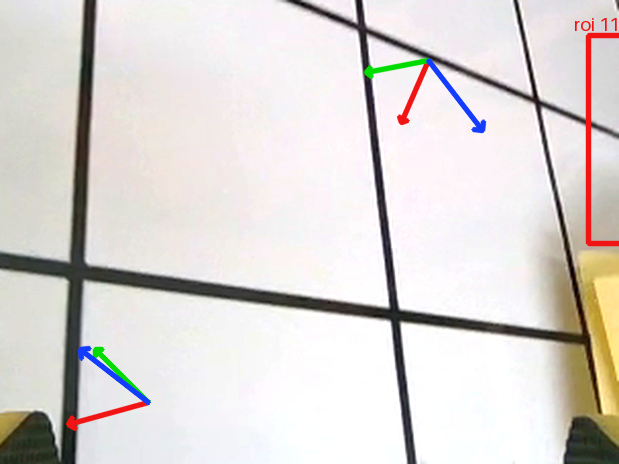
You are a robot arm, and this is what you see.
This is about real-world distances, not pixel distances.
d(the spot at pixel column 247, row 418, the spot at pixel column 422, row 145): 12.0 cm
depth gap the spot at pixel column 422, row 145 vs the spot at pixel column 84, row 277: 9.5 cm
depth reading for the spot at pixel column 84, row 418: 17.2 cm
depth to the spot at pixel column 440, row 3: 31.2 cm
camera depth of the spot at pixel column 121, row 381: 18.0 cm
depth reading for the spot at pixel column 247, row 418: 19.8 cm
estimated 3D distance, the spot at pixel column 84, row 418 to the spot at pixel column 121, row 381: 1.1 cm
